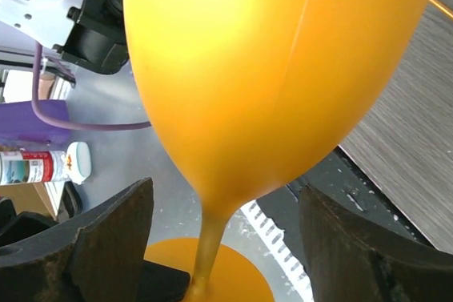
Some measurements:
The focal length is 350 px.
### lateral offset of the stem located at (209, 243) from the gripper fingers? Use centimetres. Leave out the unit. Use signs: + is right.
-0.5

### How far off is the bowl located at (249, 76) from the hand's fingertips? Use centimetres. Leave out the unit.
7.7

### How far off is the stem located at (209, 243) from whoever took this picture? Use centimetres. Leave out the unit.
13.9

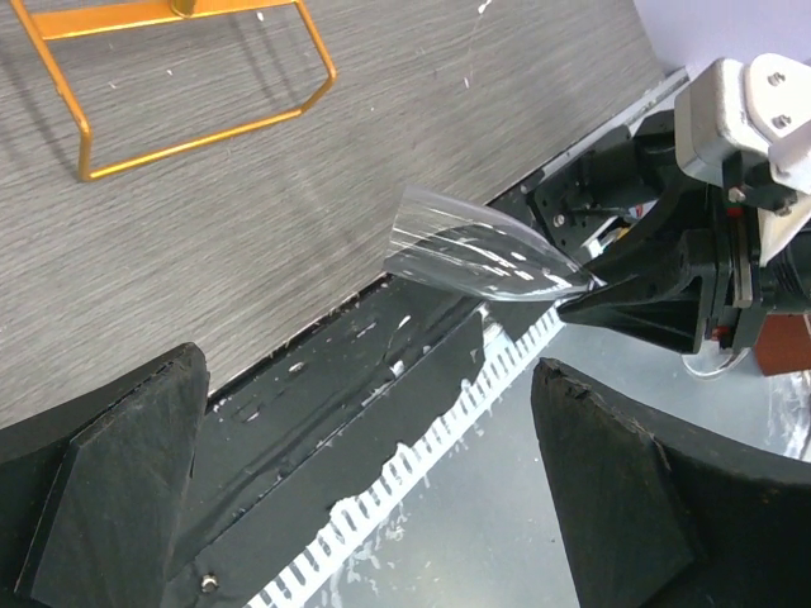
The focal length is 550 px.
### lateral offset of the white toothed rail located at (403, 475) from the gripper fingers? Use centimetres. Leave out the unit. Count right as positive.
1.8

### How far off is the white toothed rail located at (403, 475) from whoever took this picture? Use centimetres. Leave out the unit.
37.3

